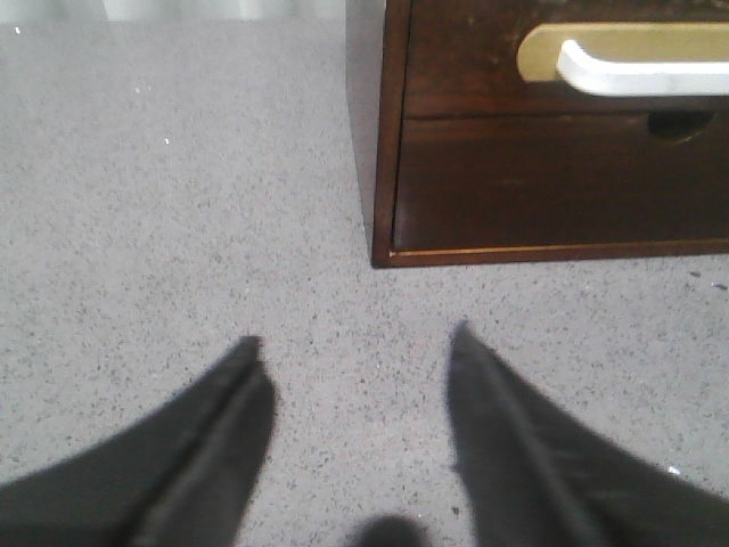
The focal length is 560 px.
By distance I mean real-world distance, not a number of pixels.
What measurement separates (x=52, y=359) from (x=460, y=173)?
25.7 centimetres

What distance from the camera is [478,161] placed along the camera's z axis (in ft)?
1.062

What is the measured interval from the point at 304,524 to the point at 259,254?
18.1 cm

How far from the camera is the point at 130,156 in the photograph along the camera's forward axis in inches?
18.32

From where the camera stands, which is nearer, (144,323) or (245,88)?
(144,323)

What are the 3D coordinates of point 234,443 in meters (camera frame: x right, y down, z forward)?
(-0.021, 0.031, 0.088)

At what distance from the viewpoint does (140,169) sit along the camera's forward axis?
452 millimetres

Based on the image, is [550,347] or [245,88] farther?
[245,88]

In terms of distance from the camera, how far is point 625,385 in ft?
1.040

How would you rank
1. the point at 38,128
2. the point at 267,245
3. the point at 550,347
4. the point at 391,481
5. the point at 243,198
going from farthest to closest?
the point at 38,128, the point at 243,198, the point at 267,245, the point at 550,347, the point at 391,481

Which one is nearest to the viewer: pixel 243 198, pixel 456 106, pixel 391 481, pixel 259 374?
pixel 259 374

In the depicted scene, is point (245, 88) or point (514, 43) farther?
point (245, 88)

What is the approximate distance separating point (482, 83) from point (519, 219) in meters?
0.102

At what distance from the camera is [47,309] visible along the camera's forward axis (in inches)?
13.61

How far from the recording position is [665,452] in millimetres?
289

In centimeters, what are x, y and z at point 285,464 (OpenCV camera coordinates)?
(-4.0, 10.8, 28.0)

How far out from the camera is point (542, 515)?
0.073 m

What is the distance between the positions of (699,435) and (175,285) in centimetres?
31.5

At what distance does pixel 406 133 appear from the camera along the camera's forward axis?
1.011 feet

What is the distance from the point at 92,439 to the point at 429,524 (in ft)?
0.568

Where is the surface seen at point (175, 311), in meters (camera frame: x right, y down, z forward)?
(-0.117, 0.039, 0.347)

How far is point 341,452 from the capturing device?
11.25 inches

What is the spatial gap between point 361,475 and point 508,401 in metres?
0.207
